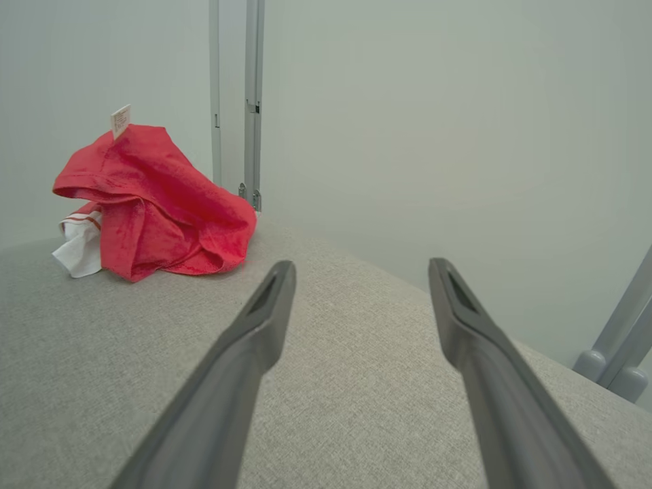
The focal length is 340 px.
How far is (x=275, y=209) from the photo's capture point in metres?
1.066

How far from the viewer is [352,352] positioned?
0.960 ft

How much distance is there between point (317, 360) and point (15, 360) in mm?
233

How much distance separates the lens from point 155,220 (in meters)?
0.364

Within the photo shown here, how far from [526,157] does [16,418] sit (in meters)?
0.690

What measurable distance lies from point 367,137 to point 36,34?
659mm

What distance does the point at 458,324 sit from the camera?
78mm

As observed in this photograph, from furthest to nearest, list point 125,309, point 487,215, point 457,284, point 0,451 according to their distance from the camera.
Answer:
point 487,215 > point 125,309 > point 0,451 > point 457,284

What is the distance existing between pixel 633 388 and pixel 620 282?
190 mm

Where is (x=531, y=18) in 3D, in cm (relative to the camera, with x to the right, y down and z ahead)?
(32.4, -35.8, 49.2)

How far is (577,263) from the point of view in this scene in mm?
532

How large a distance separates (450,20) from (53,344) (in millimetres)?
720

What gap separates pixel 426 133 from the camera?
2.175 feet

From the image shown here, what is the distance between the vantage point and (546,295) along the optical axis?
1.900 feet

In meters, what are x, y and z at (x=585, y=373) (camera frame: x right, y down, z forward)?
(0.462, 0.232, 0.554)

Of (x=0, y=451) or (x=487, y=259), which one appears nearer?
(x=0, y=451)

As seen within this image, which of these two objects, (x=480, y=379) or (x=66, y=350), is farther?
(x=66, y=350)

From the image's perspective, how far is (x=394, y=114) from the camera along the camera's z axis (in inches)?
27.52

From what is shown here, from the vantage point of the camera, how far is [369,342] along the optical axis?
30.7cm

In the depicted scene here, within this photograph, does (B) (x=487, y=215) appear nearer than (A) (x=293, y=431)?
No

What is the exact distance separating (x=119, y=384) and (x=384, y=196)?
2.078 feet

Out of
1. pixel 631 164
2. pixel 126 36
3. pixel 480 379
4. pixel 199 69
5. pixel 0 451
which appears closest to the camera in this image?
pixel 480 379

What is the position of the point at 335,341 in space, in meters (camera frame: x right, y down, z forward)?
(0.009, 0.088, 0.304)
